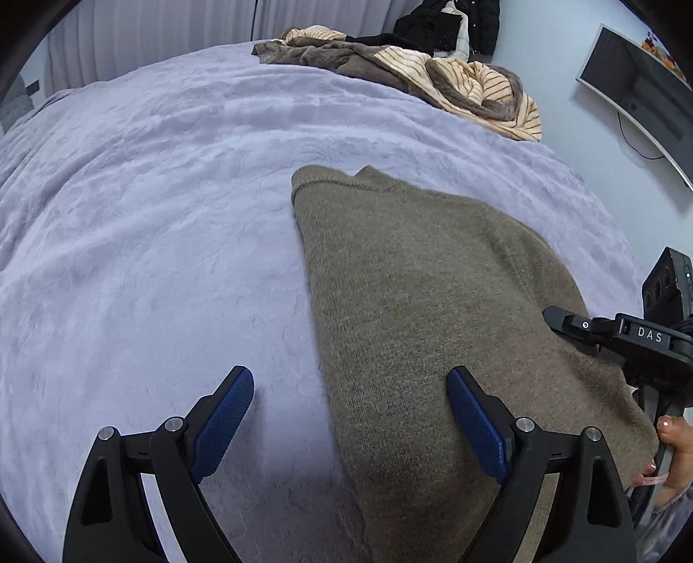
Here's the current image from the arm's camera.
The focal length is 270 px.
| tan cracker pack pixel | No tan cracker pack in this image. |
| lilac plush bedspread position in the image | (164, 226) |
